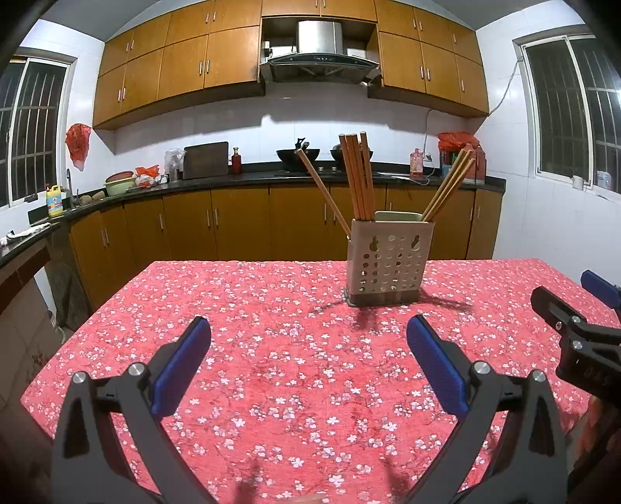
Input: Report the depth difference of the point at (197, 198) with respect to the beige perforated utensil holder at (388, 263).
Output: 105 cm.
Input: Which is closer to where the photo was taken from, the point at (282, 340) or the red floral tablecloth at (291, 368)?
Output: The red floral tablecloth at (291, 368).
Input: The point at (282, 340) from the red floral tablecloth at (291, 368), distance?
Output: 5 cm.
Input: What distance is the point at (421, 133) from the camera at?
Output: 186 cm.
